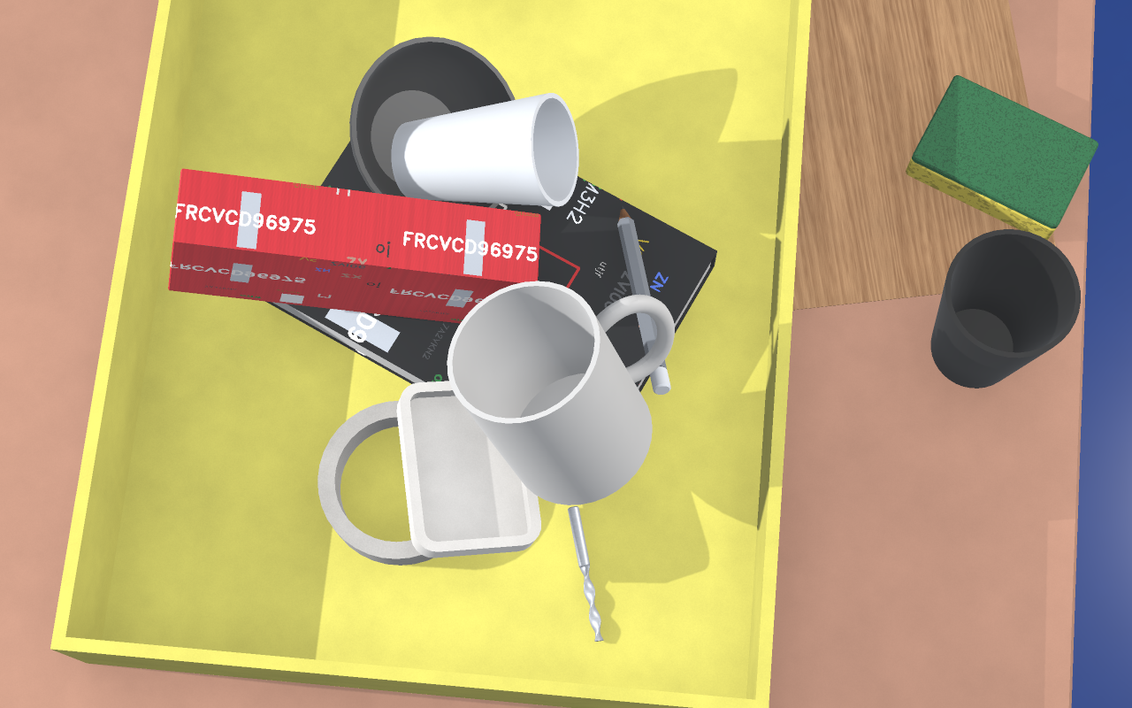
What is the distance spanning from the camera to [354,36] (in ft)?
3.875

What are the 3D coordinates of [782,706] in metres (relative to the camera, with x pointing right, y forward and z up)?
(0.127, 1.062, -0.208)

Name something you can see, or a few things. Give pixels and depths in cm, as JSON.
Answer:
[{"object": "sponge", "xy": [1001, 157], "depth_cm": 112.0}]

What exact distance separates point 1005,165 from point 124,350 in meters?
0.550

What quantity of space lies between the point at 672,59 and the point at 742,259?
14.4 cm

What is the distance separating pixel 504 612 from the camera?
3.533 feet

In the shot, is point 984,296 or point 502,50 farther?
point 502,50

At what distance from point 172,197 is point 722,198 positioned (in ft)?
1.153

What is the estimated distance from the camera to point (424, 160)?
1.058 metres

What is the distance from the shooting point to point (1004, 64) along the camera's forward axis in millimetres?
1170

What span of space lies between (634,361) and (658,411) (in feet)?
0.136

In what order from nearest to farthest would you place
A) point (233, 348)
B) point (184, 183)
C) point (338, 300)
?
point (184, 183) < point (338, 300) < point (233, 348)

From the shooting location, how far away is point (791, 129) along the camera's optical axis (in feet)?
3.545

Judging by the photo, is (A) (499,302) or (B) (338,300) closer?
(A) (499,302)

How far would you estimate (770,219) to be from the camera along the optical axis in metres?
1.141

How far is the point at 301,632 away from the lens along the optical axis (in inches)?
42.36

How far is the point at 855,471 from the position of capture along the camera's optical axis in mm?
1099

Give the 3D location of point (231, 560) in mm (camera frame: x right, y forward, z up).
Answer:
(-202, 1089, -125)
